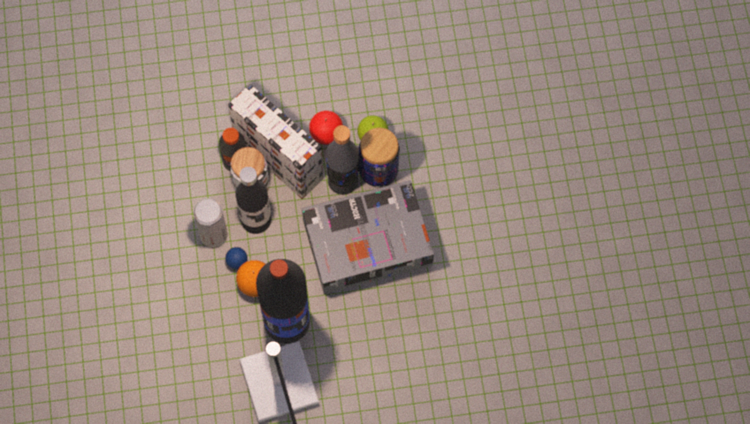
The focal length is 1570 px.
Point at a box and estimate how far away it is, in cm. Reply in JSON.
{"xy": [278, 140], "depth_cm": 290.7}
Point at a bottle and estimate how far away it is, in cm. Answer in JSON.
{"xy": [342, 162], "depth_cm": 290.7}
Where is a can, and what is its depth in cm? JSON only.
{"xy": [210, 223], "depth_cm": 288.3}
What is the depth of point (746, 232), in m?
3.03
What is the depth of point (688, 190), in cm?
305.7
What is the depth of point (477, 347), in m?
2.94
